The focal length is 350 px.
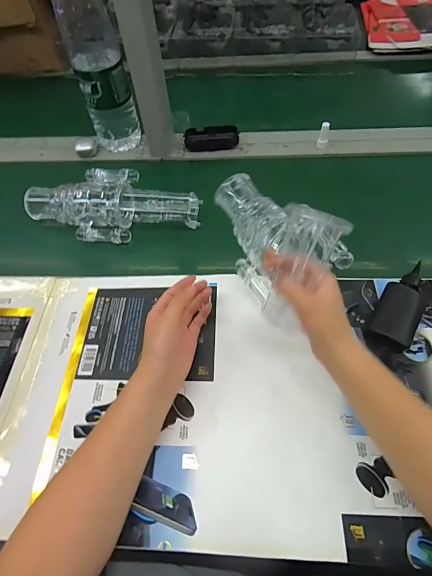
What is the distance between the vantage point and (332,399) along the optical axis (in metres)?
0.424

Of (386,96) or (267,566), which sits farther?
(386,96)

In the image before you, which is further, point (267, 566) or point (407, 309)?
point (267, 566)

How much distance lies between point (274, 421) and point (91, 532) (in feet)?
0.711

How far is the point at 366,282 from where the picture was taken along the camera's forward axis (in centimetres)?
51.8

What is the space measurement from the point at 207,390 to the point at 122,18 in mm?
538

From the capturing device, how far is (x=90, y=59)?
1.962ft

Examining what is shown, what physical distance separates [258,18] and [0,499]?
110.6 centimetres

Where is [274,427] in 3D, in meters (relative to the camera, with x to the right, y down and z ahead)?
(0.069, 0.164, 0.413)

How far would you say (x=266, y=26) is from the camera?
0.856m

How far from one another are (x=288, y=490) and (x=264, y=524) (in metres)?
0.042

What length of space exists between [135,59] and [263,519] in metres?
0.655

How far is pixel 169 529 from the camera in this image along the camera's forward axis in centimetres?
36.5

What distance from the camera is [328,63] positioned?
84.8 cm

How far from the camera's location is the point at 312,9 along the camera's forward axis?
34.19 inches

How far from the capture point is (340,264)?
41.6 cm

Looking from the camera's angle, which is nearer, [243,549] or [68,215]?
[243,549]

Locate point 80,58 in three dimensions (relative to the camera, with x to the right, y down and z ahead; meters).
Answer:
(-0.229, -0.390, 0.593)

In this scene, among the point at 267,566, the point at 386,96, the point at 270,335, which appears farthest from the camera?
the point at 386,96

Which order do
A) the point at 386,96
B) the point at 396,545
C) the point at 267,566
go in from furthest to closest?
the point at 386,96
the point at 267,566
the point at 396,545

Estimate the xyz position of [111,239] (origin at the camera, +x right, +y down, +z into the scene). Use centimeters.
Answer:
(-18.0, -8.3, 60.0)

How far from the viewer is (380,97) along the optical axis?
96.8 centimetres

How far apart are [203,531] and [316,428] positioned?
0.165 m
